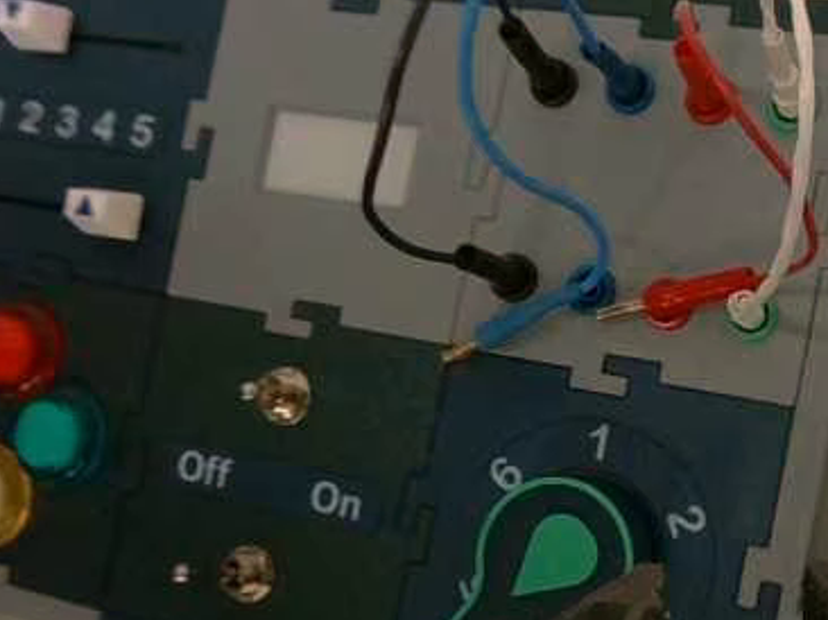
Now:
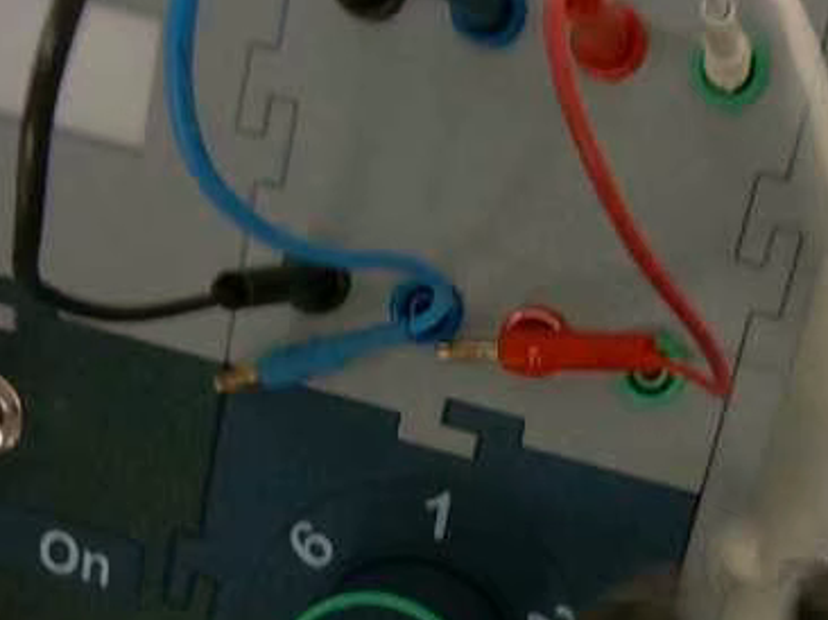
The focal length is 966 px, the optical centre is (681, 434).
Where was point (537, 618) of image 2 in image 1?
[674, 517]
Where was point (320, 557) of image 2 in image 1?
[511, 482]
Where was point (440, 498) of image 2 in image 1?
[600, 430]
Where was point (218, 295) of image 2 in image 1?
[457, 258]
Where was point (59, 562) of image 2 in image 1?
[325, 505]
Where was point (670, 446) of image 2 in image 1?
[770, 373]
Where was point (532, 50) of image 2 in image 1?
[659, 111]
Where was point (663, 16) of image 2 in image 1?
[745, 80]
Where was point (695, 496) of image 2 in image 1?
[790, 410]
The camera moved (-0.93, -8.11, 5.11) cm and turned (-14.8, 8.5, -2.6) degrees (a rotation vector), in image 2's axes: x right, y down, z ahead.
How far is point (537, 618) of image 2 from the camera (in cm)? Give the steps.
Match in image 1: (674, 517)
Lens distortion: small
Without the rotation = (674, 517) rotated by (14.8, -8.5, 2.6) degrees = (530, 261)
Shift in y = 261 − 618 = -357 px
Pixels from centre = 261 − 434 = -173 px
Depth = (focal length × move down − pixels from centre × move ahead) / shift = (966 × (-8.11) − (-173) × 5.11) / (-357) = (-7834.26 − (-884.03)) / (-357) = -6950.23 / (-357) = 19.5 cm
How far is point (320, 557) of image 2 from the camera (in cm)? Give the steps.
Match in image 1: (511, 482)
Lens distortion: small
Without the rotation = (511, 482) rotated by (14.8, -8.5, 2.6) degrees = (355, 214)
Shift in y = 214 − 557 = -343 px
Pixels from centre = 214 − 434 = -220 px
Depth = (focal length × move down − pixels from centre × move ahead) / shift = (966 × (-8.11) − (-220) × 5.11) / (-343) = (-7834.26 − (-1124.2)) / (-343) = -6710.06 / (-343) = 19.6 cm
